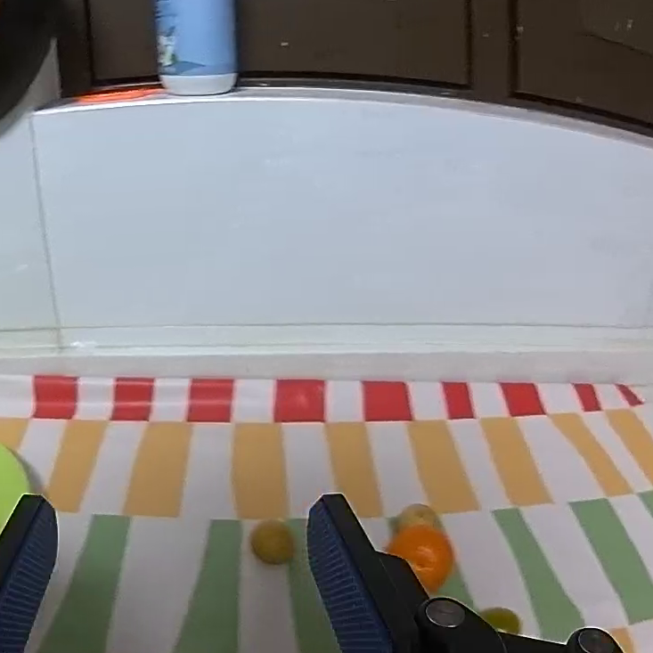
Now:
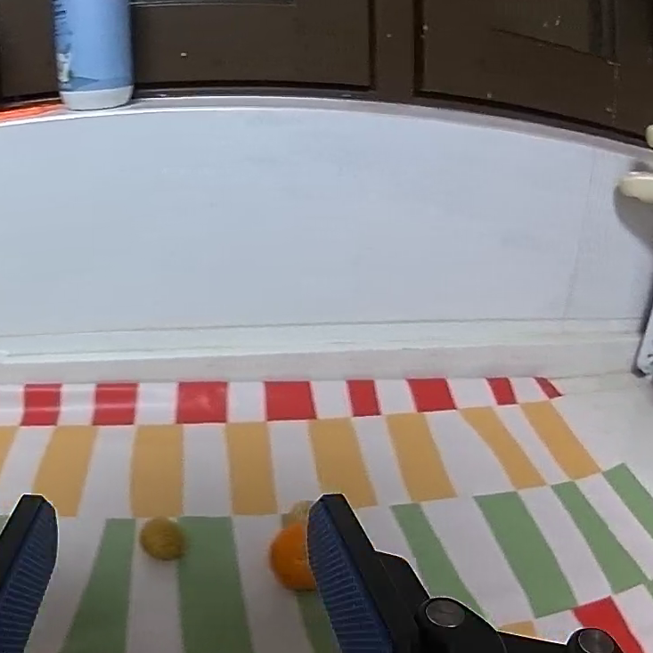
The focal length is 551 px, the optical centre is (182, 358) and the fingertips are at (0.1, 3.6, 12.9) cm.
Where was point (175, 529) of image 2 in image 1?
[284, 531]
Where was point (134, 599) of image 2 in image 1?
[244, 606]
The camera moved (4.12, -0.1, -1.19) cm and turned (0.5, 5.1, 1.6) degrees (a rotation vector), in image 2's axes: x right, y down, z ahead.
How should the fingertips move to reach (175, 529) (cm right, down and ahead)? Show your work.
Same point in image 1: (284, 531)
Lens distortion: too large to triangulate
Depth by eye ~ 32.1 cm
Right of the camera ~ -0.5 cm
Down from the camera ~ 10.3 cm
Offset = (right, down, depth) - fingertips = (-0.5, 10.3, 32.1) - (0.1, 3.6, 12.9) = (-0.6, 6.7, 19.2) cm
If I closed now, would that point be between the fingertips? no
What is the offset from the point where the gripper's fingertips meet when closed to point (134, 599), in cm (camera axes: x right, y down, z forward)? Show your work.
Same point in image 1: (244, 606)
Lens distortion: too large to triangulate
Depth by eye ~ 29.7 cm
Right of the camera ~ -2.8 cm
Down from the camera ~ 14.0 cm
Offset = (right, down, depth) - fingertips = (-2.8, 14.0, 29.7) - (0.1, 3.6, 12.9) = (-2.9, 10.4, 16.8) cm
If I closed now, would that point be between the fingertips? no
